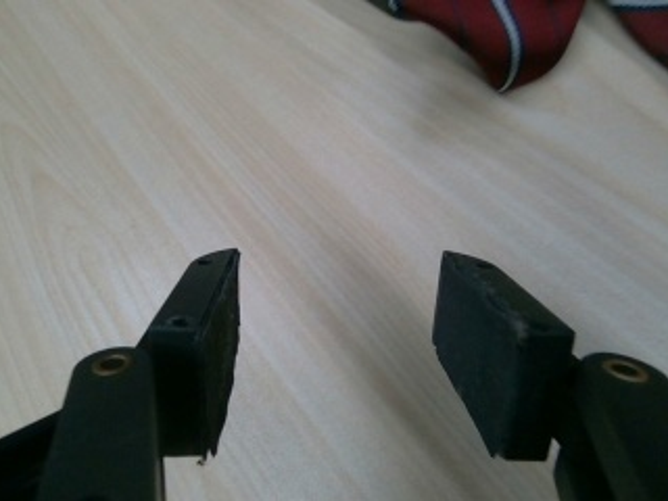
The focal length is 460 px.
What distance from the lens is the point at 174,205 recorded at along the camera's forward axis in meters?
0.180

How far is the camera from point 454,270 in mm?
94

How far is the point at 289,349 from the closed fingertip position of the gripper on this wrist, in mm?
51

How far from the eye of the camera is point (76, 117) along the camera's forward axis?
20.6 centimetres

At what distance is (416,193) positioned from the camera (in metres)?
0.161

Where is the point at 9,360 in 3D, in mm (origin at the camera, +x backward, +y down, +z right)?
(-174, 45, -133)

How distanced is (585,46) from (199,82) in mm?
150

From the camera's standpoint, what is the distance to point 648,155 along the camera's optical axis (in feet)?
0.492

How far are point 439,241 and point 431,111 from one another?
0.164 ft

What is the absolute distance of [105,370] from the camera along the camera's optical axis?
0.064 m

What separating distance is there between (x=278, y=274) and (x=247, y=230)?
22mm

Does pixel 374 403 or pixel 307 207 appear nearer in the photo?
pixel 374 403

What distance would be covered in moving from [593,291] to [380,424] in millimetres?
75

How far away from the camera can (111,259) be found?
17.8 cm

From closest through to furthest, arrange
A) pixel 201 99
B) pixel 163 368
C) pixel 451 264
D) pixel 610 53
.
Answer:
pixel 163 368
pixel 451 264
pixel 610 53
pixel 201 99

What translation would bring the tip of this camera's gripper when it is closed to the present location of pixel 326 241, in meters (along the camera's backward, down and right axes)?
(-0.050, -0.010, -0.002)

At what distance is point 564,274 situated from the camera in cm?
14.4

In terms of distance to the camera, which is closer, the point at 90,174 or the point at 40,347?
the point at 40,347

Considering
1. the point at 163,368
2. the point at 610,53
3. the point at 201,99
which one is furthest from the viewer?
the point at 201,99

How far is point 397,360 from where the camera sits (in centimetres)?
14.6

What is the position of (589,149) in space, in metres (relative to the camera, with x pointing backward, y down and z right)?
(-0.154, -0.033, 0.082)

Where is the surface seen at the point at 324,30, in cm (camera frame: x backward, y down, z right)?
(-19.1, -9.3, -0.4)

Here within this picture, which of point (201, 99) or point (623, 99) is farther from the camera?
point (201, 99)

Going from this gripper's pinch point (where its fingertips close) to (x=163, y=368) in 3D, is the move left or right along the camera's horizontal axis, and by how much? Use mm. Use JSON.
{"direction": "left", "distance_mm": 25}

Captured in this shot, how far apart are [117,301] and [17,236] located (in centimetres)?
6.7

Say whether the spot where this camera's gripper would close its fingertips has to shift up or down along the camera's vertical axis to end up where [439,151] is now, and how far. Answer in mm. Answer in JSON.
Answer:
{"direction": "up", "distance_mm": 42}

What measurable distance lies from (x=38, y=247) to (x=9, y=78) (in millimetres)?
107
